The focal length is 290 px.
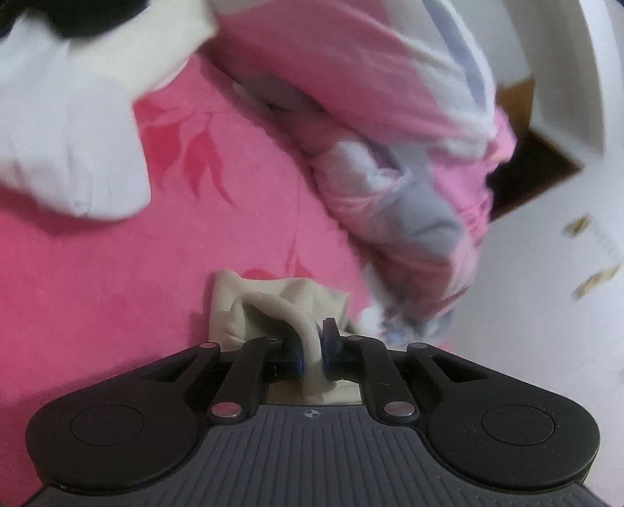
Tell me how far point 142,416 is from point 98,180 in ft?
0.324

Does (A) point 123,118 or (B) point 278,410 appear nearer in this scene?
(B) point 278,410

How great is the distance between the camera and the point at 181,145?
19.1cm

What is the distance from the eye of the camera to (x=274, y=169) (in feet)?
1.013

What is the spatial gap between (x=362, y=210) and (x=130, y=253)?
0.298 m

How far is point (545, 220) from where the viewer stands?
1.549 m

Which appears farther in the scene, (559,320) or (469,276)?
(559,320)

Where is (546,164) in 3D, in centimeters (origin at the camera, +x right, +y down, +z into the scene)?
(191.1, -75.9, 174.4)

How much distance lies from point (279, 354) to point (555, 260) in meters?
1.989

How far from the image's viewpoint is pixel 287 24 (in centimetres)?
22.6

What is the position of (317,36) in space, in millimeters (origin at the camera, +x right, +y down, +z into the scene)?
(4, -224, 237)

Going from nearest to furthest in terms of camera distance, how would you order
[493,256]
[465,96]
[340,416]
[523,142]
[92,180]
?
[340,416] → [92,180] → [465,96] → [493,256] → [523,142]

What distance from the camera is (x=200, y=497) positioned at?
35 millimetres

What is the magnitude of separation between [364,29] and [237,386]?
0.314 metres

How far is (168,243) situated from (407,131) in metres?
0.322

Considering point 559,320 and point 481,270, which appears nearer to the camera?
point 559,320

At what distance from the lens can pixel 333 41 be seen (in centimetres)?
24.0

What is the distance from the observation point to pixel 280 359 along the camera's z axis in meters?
0.095

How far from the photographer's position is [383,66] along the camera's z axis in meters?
0.264

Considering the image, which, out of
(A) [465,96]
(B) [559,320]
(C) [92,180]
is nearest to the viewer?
(C) [92,180]

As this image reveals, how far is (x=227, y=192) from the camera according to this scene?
0.717 ft

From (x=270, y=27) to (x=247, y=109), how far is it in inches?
4.34

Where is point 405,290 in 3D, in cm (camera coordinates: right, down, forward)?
(14.5, 5.3, 44.5)
